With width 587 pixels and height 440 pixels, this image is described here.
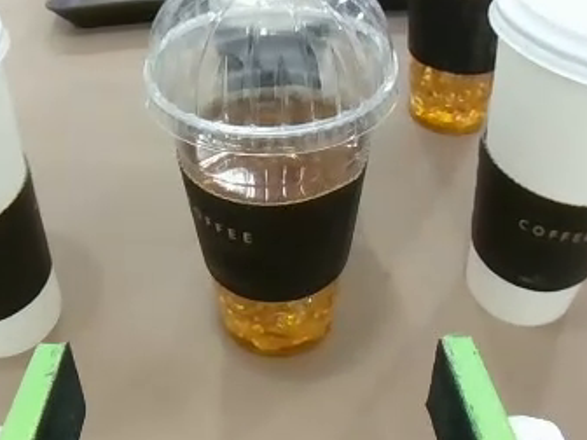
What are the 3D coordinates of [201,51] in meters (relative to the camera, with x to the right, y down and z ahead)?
(-0.029, -0.053, 0.193)

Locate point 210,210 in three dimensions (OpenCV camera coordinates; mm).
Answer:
(-30, -3, 229)

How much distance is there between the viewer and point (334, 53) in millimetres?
192

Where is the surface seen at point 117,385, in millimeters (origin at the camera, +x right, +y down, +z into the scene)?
(-83, 80, 288)

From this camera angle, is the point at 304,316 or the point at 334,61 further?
the point at 304,316

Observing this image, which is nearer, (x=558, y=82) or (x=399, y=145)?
(x=558, y=82)

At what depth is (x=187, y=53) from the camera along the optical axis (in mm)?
194

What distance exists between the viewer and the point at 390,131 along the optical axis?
43.1 cm

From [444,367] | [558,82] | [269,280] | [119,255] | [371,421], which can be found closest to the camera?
[444,367]

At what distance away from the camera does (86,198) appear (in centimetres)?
38.3

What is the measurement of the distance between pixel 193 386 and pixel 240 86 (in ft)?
0.516

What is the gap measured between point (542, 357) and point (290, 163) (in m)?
0.181

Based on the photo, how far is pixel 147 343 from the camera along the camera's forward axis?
307 millimetres

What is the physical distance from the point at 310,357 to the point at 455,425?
18.6 centimetres

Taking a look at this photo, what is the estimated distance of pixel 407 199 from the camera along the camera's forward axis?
0.382m

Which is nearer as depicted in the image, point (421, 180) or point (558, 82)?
point (558, 82)

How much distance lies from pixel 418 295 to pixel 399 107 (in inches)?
6.95

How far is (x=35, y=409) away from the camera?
0.344 ft

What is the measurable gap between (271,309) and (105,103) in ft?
0.866

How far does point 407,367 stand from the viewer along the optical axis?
0.296 m

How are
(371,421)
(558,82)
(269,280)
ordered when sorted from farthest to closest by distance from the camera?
1. (371,421)
2. (269,280)
3. (558,82)

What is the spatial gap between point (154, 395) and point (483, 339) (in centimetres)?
16.3

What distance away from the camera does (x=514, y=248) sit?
27.8 centimetres
